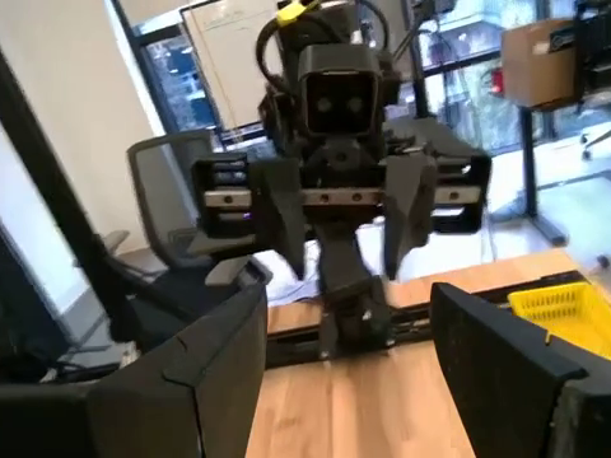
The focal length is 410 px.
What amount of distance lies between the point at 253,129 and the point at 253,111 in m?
0.13

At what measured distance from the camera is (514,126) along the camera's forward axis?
3.18 m

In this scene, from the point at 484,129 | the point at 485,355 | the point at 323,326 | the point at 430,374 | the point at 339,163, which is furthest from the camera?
the point at 484,129

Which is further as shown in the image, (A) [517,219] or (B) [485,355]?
(A) [517,219]

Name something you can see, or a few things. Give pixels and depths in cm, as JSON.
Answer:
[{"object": "yellow basket", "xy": [569, 319], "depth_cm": 59.9}]

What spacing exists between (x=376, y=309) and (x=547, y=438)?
25.26 inches

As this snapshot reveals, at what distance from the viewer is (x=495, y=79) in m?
2.38

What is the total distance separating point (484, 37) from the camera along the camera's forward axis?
3155mm

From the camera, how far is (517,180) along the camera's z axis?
9.751ft

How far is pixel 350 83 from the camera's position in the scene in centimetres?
24.5

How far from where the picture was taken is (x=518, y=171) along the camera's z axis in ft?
10.06

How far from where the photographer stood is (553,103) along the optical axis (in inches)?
77.39

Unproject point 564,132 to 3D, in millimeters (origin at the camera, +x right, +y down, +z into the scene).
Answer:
(2090, -775, 3243)

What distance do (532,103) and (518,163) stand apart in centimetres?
127.6

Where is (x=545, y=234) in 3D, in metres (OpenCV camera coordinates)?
(1.373, 0.033, 2.307)

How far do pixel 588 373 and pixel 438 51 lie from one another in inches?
143.21

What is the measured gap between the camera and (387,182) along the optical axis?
236mm

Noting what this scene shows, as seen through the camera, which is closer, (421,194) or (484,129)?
(421,194)
